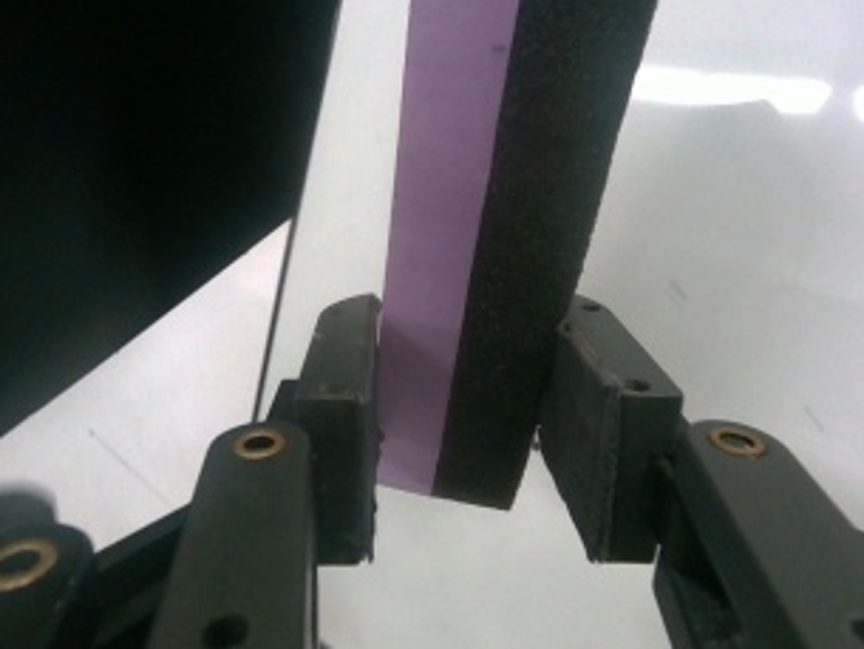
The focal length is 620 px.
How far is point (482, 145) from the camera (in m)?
0.082
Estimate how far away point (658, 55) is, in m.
0.171
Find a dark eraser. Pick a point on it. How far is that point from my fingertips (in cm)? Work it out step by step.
Where the fingertips would meet: pixel (452, 344), depth ≈ 11.2 cm
Dark eraser: pixel (587, 9), depth ≈ 7.4 cm
Forward = object depth − fingertip depth = 7.4 − 11.2 = -3.8 cm
Right of the fingertips ≈ 1.3 cm
Down from the fingertips ≈ -4.2 cm
Total distance = √(forward² + right² + down²) = √((-3.8)² + 1.3² + (-4.2)²) = 5.8 cm
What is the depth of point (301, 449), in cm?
7.0
